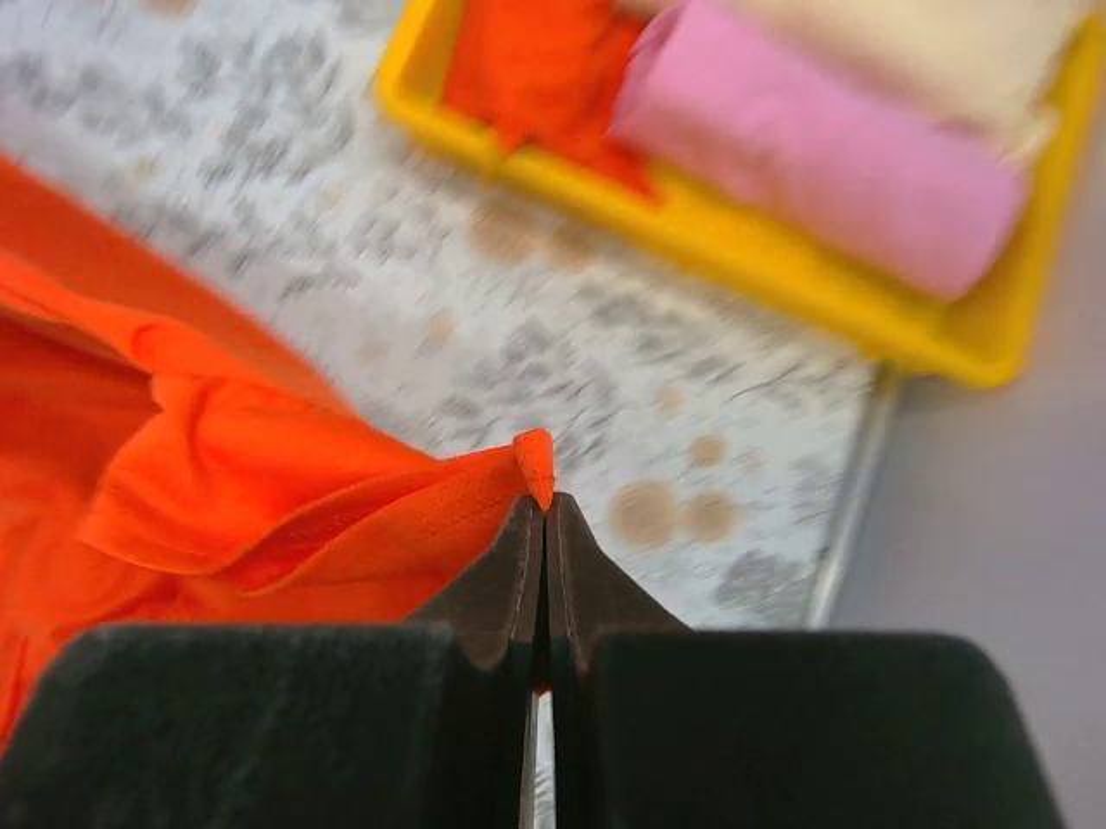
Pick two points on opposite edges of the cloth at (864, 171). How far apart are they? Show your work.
Actual size ≈ 23.2 cm
Endpoints: (637, 53), (1003, 244)
Size in the image = √((1003 - 637)² + (244 - 53)²) = 413 px
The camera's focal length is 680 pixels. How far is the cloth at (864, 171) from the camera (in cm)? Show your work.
Distance = focal length × actual size / size in the image = 680 × 23.2 / 413 = 38.2 cm
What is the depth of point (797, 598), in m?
0.405
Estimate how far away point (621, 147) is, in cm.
38.7
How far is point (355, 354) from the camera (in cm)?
37.1
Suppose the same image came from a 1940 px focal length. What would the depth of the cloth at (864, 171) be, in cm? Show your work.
Distance = focal length × actual size / size in the image = 1940 × 23.2 / 413 = 109.0 cm
